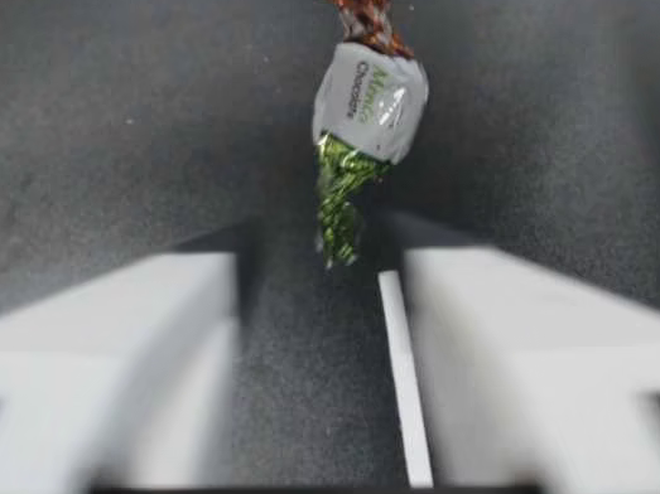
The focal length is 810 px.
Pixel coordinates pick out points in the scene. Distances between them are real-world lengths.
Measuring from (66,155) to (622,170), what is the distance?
28.4 centimetres

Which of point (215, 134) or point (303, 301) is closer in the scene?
point (303, 301)

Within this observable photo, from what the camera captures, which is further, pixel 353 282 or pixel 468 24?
pixel 468 24

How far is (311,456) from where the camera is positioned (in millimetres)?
345

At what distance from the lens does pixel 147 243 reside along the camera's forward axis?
0.401 m

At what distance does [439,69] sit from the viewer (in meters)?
0.413

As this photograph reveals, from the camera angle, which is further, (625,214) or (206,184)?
(206,184)

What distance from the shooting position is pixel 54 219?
41.6cm

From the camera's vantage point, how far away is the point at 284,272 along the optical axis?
1.254ft

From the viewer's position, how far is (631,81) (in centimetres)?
39.2

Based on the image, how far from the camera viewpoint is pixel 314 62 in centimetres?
42.7

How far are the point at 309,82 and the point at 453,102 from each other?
0.250 ft

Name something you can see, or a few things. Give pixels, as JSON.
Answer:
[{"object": "red-brown twist", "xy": [366, 1]}]

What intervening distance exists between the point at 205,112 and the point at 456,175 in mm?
138

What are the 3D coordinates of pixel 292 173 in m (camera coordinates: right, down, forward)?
(-0.019, -0.037, 0.404)

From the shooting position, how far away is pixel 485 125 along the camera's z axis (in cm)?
39.6

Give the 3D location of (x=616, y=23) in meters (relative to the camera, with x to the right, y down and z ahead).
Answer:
(0.144, -0.113, 0.407)

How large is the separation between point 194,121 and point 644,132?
22.4cm
